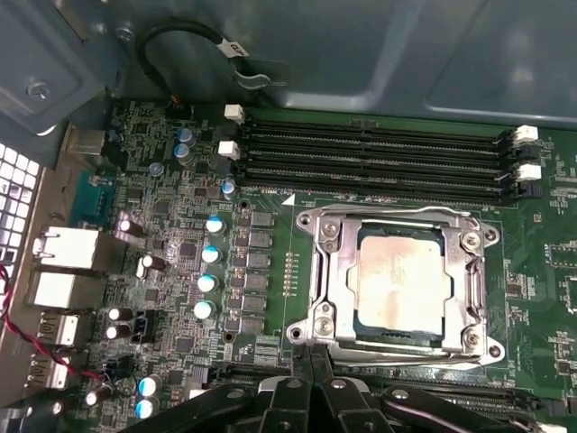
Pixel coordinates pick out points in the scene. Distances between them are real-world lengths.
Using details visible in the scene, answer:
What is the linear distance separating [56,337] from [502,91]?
0.236 m

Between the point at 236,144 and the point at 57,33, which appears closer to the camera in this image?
the point at 57,33

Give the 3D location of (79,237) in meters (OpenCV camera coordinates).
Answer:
(-0.089, 0.008, 0.153)

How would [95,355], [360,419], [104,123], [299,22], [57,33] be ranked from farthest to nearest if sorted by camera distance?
[104,123] > [95,355] > [299,22] > [57,33] > [360,419]

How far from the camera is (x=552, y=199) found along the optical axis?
185 millimetres

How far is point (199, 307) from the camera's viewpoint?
0.545 ft

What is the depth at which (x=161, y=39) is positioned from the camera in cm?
15.2

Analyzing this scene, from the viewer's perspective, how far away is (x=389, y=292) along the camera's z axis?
6.57 inches

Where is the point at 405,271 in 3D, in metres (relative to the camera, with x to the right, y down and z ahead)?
(0.056, 0.024, 0.169)

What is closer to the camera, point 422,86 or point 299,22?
point 299,22

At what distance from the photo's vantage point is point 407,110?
19.2 centimetres

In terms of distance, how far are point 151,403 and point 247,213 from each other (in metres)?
0.098

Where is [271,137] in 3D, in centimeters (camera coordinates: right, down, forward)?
(-0.8, -4.4, 19.2)

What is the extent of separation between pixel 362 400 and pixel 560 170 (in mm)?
171

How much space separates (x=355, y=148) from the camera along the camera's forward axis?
188 millimetres

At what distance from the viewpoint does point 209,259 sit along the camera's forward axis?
0.561 ft

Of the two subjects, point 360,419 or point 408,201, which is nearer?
point 360,419

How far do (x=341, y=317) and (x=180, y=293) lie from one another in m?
0.079

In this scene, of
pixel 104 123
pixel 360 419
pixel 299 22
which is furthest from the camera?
pixel 104 123

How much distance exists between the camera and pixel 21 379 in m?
0.149

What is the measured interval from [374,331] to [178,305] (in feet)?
0.312

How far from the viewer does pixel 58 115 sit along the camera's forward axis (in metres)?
0.144
